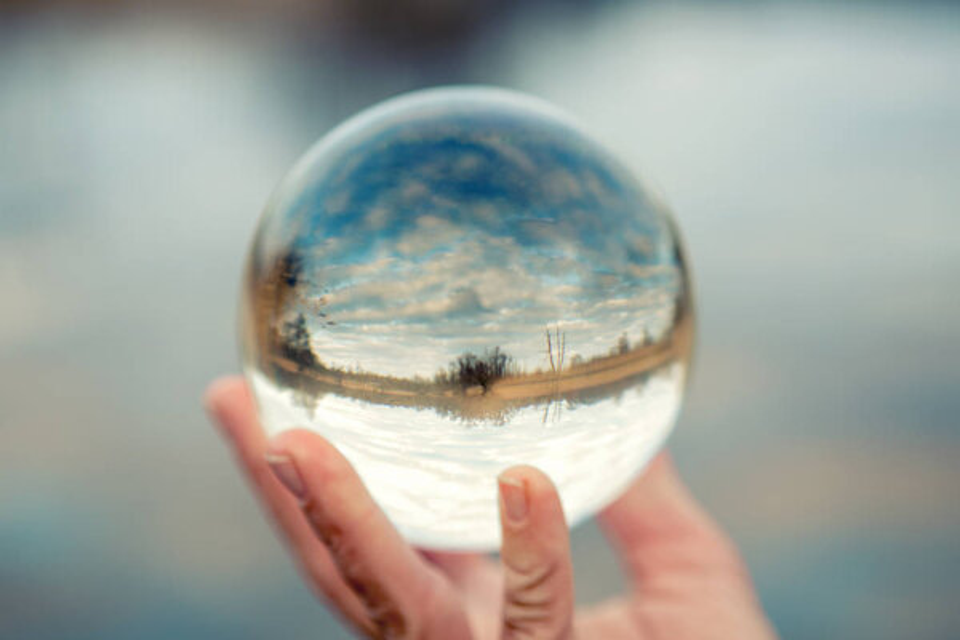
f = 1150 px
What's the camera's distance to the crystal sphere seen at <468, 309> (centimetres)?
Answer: 19.0 cm
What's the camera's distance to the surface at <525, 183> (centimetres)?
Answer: 20.0 cm
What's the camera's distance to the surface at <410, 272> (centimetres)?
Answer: 19.2 cm
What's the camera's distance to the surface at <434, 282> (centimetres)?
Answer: 19.1 cm
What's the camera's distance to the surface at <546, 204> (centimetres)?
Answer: 19.8 cm
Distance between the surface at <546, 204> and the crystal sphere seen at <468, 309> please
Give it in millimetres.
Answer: 24 mm
